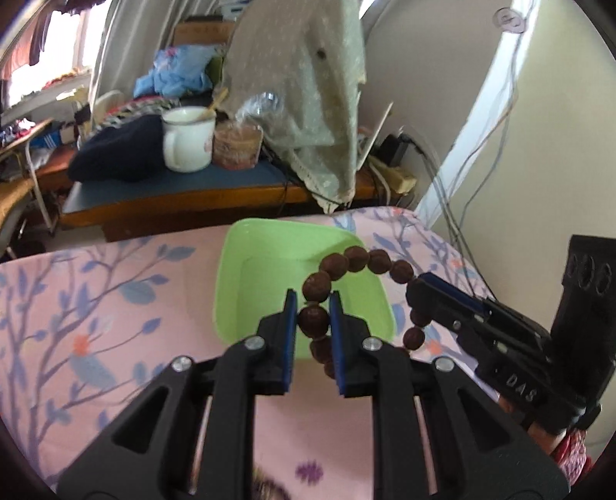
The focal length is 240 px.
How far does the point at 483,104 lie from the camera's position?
1.076 feet

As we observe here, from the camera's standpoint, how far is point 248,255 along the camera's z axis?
0.956 ft

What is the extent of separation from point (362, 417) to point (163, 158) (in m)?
0.408

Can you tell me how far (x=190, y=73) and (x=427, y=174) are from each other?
79.7 cm

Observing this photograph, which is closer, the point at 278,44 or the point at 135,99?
the point at 278,44

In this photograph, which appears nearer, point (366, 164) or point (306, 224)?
point (306, 224)

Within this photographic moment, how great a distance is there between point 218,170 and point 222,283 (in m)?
0.220

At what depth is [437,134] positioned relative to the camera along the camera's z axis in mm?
412

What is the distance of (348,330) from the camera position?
3.32 inches

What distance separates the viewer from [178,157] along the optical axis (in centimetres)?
28.9

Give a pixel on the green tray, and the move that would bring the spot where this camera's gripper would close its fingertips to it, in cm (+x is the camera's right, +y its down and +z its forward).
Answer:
(266, 265), offset (-5.7, -0.6, 16.3)

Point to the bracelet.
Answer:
(349, 265)

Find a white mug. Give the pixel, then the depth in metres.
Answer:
(189, 139), 0.280 metres

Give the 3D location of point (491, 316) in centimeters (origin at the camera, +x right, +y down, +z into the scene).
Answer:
(12.9, 5.3, 12.9)

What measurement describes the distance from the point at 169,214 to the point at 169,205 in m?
0.014

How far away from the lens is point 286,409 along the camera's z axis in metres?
0.179

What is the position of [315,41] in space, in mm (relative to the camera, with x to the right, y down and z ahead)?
(6, -293, 252)

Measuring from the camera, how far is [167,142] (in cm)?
25.2

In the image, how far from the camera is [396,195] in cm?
48.9

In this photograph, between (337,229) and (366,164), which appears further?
(366,164)

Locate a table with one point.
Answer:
(96,308)
